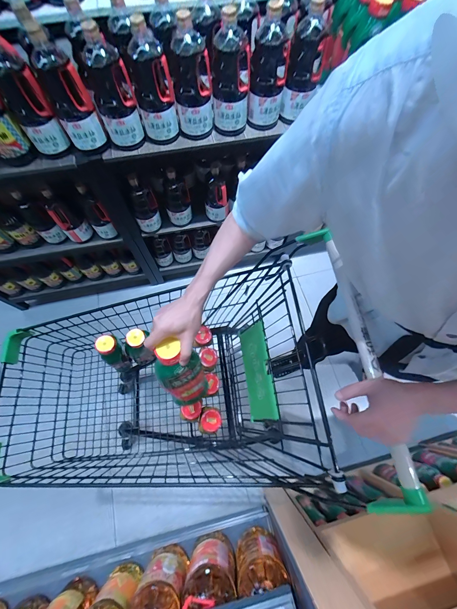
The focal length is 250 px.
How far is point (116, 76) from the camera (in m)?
0.618
